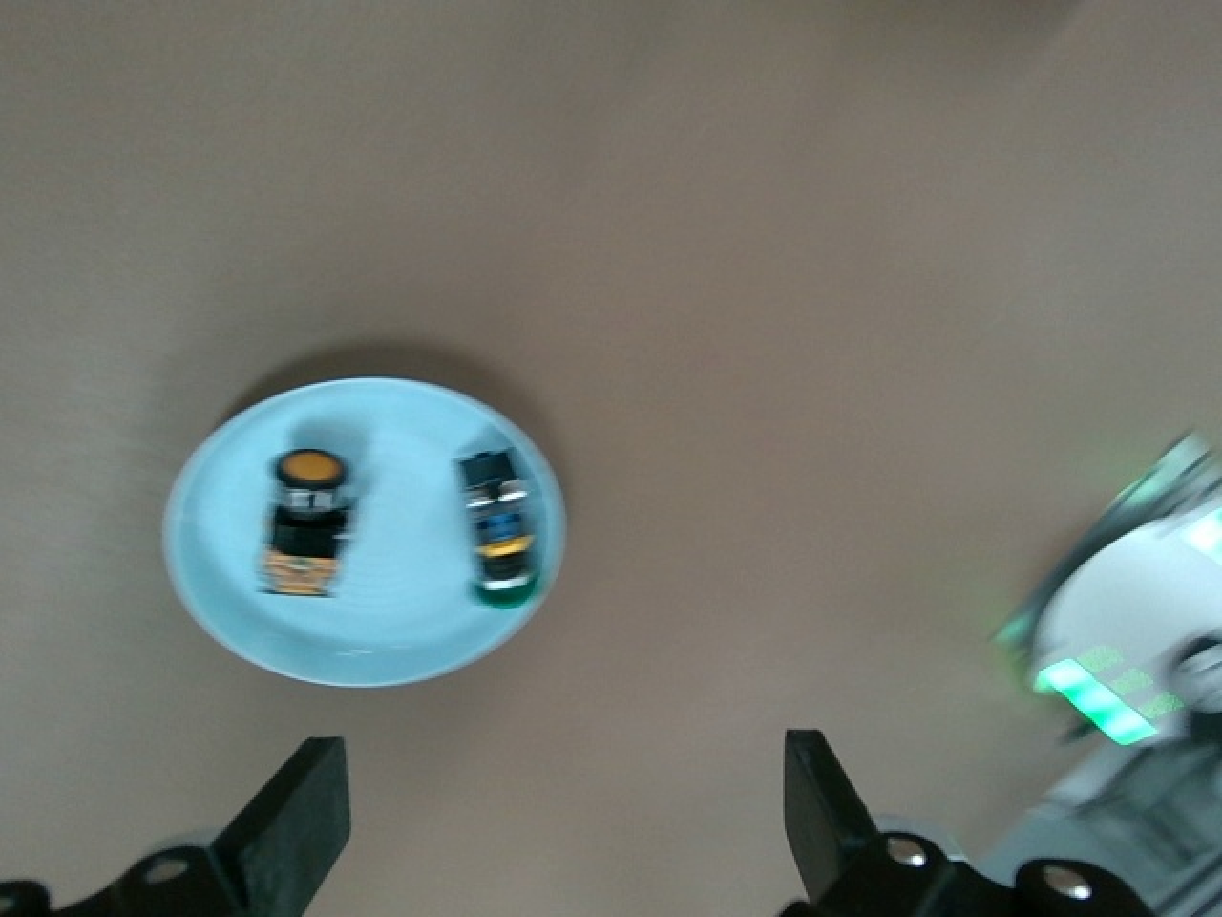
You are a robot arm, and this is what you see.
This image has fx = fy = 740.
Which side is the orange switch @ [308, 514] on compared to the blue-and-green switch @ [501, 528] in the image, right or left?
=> left
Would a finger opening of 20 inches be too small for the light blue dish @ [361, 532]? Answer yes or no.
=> no
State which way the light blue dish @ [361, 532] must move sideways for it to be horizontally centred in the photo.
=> right
